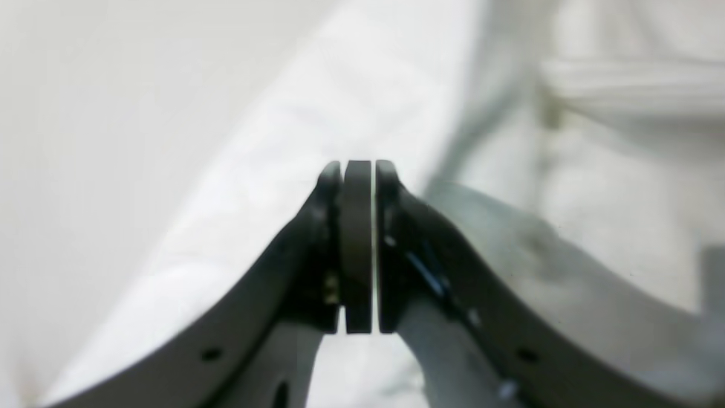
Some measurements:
The distance between the lens and the fabric at pixel x=660, y=128 is 134 mm.
Seen from the camera, the point at x=34, y=276 lies further off than the point at x=286, y=204 by about 119 mm.
In this image, the point at x=304, y=88 is behind the point at x=693, y=223 by roughly 78 mm.
From the look of it, the point at x=180, y=290 is 253 mm from the camera.
